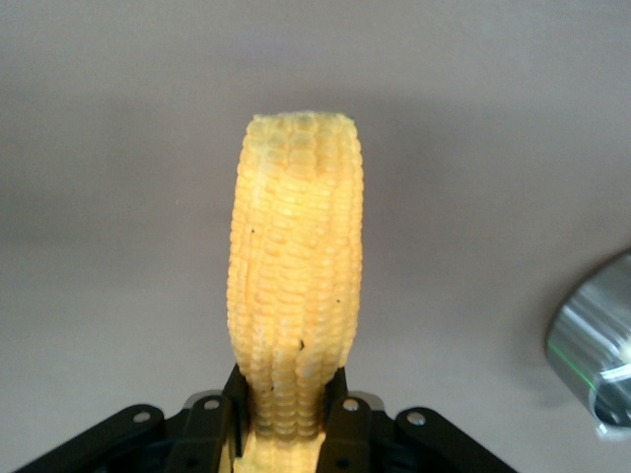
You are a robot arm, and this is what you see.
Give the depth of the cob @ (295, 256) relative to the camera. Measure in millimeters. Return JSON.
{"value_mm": 120}
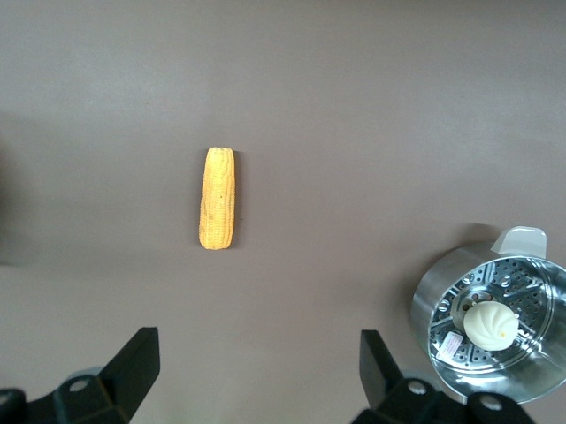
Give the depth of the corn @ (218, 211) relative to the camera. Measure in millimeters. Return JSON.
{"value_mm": 501}
